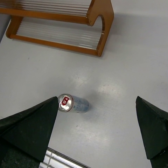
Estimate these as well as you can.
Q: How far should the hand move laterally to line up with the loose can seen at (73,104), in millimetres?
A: Left: 73 millimetres
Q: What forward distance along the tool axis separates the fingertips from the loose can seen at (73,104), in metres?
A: 0.119 metres
